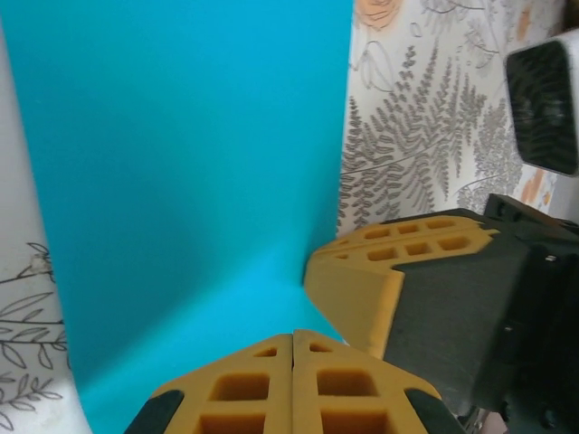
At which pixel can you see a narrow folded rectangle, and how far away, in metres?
[182,163], 0.091 metres

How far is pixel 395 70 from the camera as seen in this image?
0.480 feet

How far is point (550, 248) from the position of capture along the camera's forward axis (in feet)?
0.34

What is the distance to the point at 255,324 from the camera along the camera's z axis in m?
0.13

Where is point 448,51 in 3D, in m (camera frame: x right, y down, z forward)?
(0.080, -0.081, 0.173)

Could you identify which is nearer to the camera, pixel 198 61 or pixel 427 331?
pixel 198 61

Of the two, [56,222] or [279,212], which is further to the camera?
[279,212]

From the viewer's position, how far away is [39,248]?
0.241 feet

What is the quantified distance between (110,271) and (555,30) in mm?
369

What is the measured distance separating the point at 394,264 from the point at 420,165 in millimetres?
89

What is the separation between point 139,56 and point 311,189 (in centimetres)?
7.0

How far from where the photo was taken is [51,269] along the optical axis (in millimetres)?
76

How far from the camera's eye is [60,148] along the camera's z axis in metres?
0.07

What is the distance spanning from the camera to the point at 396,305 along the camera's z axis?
4.29 inches

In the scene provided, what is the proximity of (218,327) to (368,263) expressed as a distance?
0.05 metres

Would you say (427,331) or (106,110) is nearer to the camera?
(106,110)

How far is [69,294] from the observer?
0.08 metres

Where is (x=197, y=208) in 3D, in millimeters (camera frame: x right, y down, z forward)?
(-24, -2, 97)
